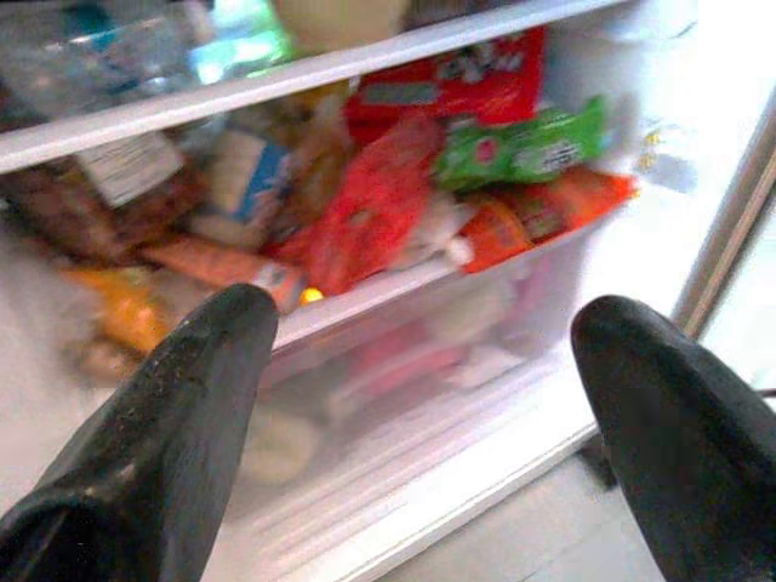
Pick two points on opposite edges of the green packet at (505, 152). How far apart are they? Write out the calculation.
Actual size ≈ 17.1 cm
Edges: (432, 169), (605, 131)
Apparent size = √((605 − 432)² + (169 − 131)²) = 177 px
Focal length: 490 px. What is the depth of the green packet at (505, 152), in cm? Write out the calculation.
Distance from the camera = focal length × actual size ÷ apparent size = 490 × 17.1 ÷ 177 = 47.3 cm
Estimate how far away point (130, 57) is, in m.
0.329
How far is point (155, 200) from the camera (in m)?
0.403
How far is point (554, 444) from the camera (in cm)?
65.6
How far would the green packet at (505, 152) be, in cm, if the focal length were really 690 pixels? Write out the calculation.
Distance from the camera = focal length × actual size ÷ apparent size = 690 × 17.1 ÷ 177 = 66.7 cm
